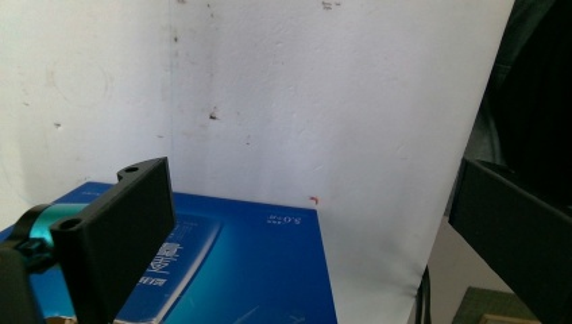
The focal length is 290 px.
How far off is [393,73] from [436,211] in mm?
160

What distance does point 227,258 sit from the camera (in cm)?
22.2

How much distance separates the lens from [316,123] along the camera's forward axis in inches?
11.36

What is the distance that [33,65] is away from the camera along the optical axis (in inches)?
10.58

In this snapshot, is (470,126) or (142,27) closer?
(142,27)

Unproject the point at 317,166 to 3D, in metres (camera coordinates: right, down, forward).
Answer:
(0.033, 0.005, 0.304)

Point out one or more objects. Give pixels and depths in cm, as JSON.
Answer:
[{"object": "box", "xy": [256, 269], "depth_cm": 21.4}, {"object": "white sheet", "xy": [304, 101], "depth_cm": 28.1}]

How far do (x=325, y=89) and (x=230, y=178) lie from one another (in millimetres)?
133

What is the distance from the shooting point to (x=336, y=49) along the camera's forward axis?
10.46 inches

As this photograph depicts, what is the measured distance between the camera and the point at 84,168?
0.302m

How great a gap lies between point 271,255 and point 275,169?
9.8cm

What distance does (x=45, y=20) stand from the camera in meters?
0.256

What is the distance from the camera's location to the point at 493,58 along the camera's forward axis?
0.270 meters

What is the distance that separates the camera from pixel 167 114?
0.285 m

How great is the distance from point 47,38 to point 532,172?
524mm

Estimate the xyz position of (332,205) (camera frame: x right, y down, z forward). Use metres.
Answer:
(0.050, 0.047, 0.319)

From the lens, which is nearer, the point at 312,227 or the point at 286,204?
the point at 312,227

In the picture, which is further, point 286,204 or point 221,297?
point 286,204
